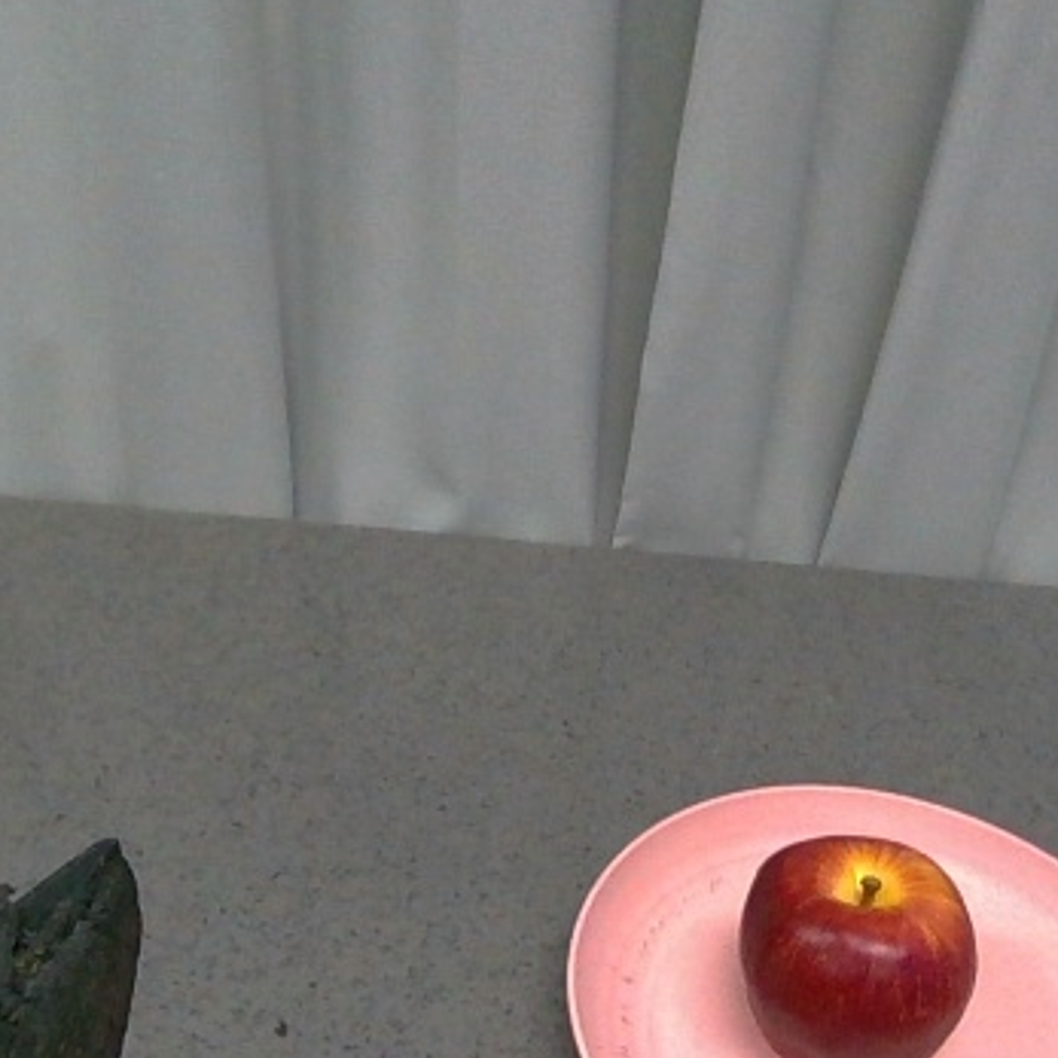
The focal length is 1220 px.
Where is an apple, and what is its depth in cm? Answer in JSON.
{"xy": [861, 949], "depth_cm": 38.4}
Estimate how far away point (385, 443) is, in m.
0.74
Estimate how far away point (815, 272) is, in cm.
65.9
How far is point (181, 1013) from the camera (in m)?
0.44
